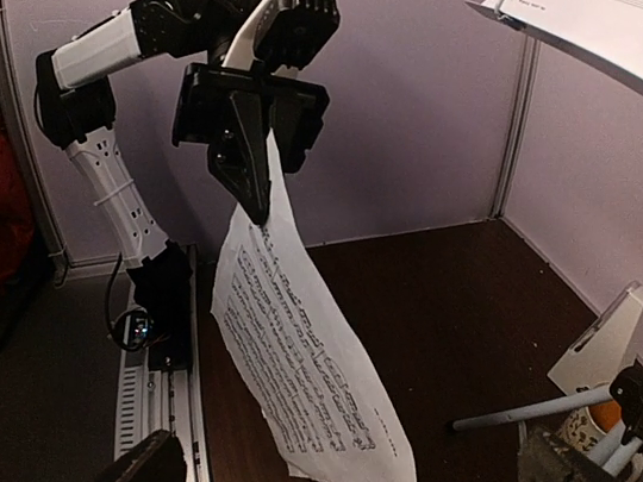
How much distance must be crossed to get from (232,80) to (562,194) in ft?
2.45

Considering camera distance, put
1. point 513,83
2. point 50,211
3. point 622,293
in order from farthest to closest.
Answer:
point 513,83 → point 50,211 → point 622,293

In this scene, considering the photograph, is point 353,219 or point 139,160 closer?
point 139,160

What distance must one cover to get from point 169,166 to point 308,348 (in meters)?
0.59

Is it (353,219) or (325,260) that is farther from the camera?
(353,219)

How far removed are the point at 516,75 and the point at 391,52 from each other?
1.025ft

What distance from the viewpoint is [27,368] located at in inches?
20.83

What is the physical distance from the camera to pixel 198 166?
721 millimetres

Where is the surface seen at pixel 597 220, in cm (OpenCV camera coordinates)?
(52.7, -3.9, 64.9)

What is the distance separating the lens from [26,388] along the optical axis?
49.7 centimetres

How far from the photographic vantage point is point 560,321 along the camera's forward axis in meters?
0.63

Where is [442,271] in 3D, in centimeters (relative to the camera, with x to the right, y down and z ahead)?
(23.2, 6.0, 75.2)

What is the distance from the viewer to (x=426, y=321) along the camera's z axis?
646 mm

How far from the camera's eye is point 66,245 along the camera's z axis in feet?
2.37

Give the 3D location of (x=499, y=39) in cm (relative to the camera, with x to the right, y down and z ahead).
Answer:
(36.4, -42.0, 71.0)

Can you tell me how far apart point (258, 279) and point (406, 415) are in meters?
0.36

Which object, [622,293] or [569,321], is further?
[569,321]

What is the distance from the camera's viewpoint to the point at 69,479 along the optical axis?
395 mm

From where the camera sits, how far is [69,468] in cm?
40.7

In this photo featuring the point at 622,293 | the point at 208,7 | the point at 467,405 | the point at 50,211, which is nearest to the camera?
the point at 208,7

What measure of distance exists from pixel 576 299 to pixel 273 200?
0.71 metres

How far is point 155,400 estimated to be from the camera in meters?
0.51

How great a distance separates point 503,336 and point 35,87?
2.971 ft
